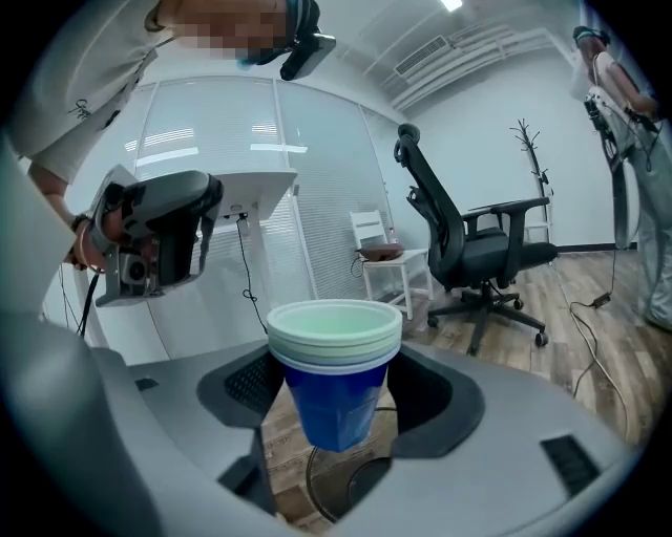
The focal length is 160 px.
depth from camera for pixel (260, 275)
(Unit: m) I'd say 0.683m.
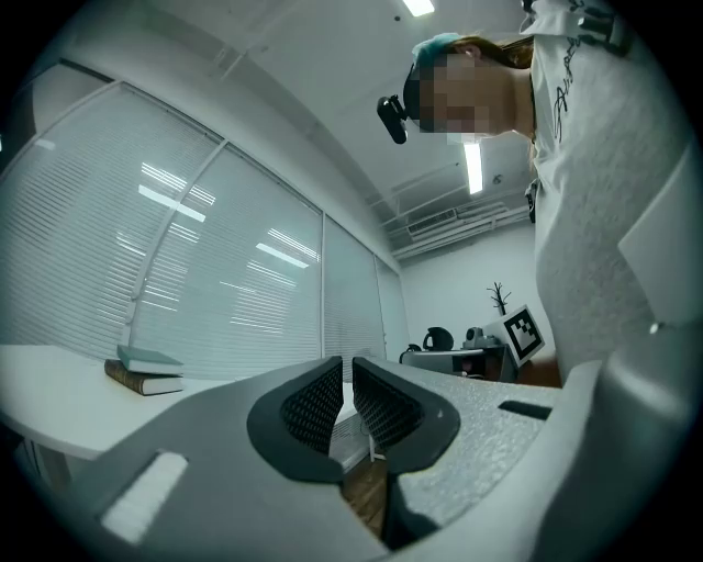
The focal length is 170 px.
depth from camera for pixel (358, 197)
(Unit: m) I'd say 2.726m.
